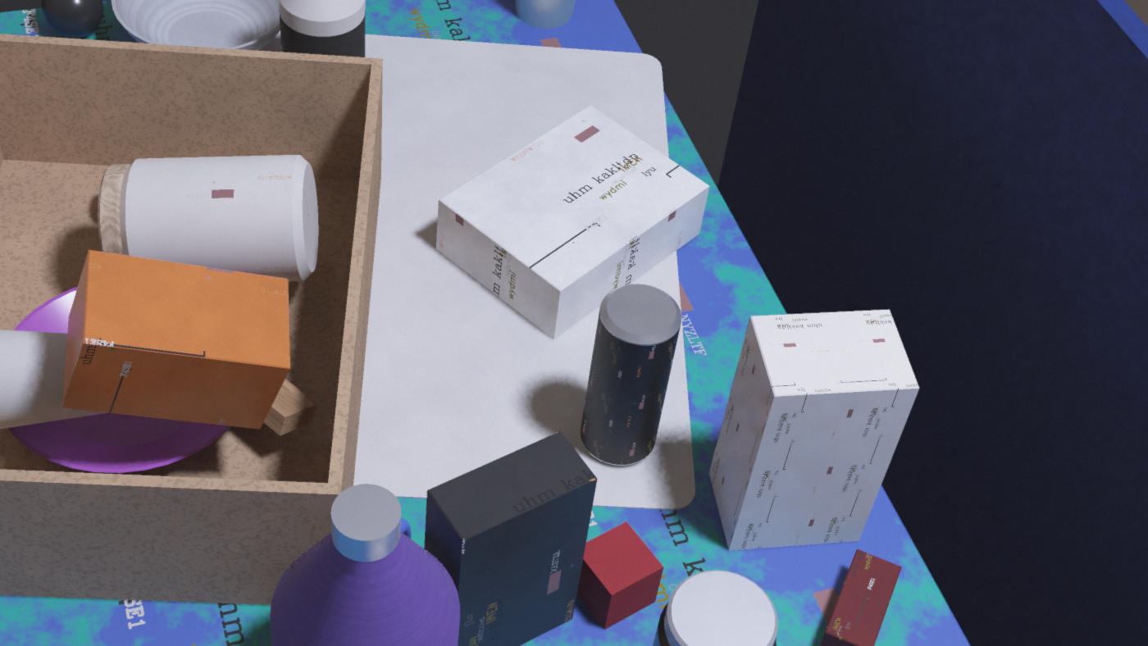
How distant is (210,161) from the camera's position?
1.112m

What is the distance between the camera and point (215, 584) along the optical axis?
3.268ft

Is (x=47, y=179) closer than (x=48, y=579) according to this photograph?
No

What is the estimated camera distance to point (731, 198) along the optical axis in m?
1.829

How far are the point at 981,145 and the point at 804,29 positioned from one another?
12.63 inches

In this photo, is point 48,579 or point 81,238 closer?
point 48,579

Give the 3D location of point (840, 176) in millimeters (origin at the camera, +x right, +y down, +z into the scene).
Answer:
(258, -142, 1564)

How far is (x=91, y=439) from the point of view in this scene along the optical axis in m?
1.078

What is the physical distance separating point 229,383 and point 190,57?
0.322 m

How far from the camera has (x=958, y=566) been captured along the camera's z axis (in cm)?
147.4

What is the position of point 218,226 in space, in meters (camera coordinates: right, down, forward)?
(-0.240, -0.065, 1.090)

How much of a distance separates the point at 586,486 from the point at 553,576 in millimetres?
83

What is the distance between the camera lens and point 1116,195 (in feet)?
3.791

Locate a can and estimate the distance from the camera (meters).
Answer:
[629,373], 1.039 meters

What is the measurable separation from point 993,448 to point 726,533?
0.393 m

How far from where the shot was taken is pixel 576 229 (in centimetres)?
119.3

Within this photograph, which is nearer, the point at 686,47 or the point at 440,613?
the point at 440,613

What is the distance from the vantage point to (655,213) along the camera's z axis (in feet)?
3.980
